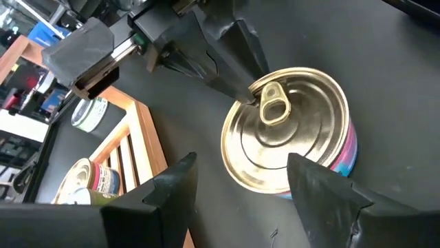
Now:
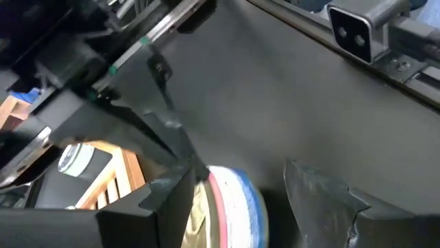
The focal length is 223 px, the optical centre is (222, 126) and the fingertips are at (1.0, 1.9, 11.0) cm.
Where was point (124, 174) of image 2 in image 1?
[138, 129]
